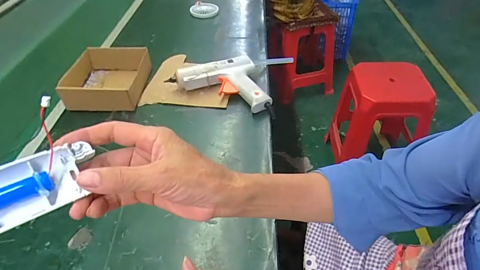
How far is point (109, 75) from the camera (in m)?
0.614
